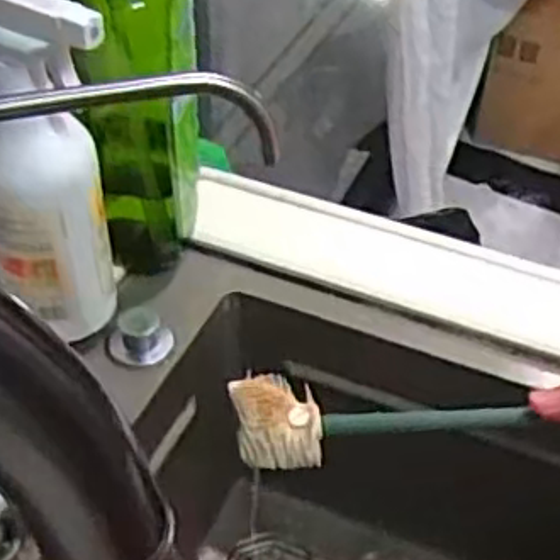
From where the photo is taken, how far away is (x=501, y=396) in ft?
2.10

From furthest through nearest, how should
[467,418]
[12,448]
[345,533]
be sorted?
1. [345,533]
2. [467,418]
3. [12,448]

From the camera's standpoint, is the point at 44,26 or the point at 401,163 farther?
the point at 401,163

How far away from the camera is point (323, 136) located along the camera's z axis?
1.92 meters

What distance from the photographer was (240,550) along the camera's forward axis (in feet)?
2.53

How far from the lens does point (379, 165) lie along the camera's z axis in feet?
6.45

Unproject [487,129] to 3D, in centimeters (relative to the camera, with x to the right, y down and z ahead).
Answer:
(41.9, -30.3, 196.5)

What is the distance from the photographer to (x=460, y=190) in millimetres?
1882

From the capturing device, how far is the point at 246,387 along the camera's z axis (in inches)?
19.13

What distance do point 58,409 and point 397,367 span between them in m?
0.50

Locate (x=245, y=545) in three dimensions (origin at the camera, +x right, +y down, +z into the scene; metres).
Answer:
(-0.027, 0.208, 0.773)

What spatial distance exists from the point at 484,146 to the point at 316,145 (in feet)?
1.15

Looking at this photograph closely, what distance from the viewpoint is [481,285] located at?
0.70m

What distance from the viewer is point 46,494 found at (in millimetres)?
190

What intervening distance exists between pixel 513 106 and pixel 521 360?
4.556ft

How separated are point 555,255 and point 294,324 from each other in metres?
1.24

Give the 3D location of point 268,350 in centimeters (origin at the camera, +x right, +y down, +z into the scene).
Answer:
(-0.7, 4.9, 69.1)

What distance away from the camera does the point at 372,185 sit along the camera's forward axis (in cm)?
199.8

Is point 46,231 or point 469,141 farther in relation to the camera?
point 469,141

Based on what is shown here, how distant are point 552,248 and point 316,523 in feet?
3.84

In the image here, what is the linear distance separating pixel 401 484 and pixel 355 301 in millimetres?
181

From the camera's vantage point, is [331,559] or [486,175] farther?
[486,175]

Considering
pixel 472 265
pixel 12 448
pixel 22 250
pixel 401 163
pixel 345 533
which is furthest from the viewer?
pixel 401 163
